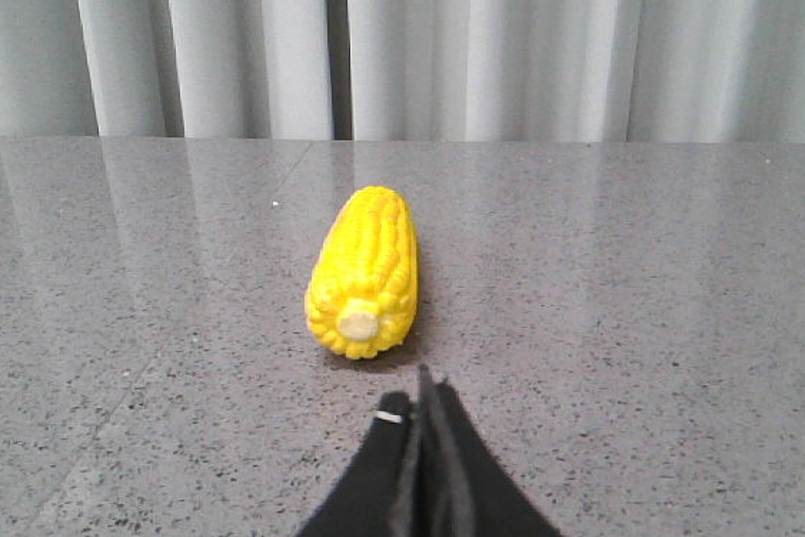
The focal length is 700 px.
forward reach from the gripper tips to the corn near 366,271 (metres) = 0.184
the corn near 366,271 left/right from fingers (metres; use signs: + is left) = 0.023
